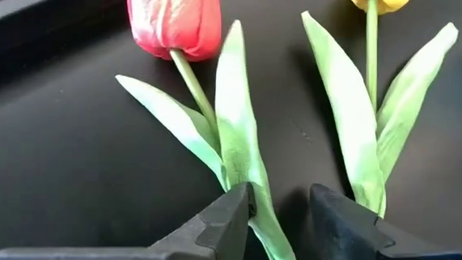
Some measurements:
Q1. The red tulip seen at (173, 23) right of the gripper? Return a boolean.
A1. False

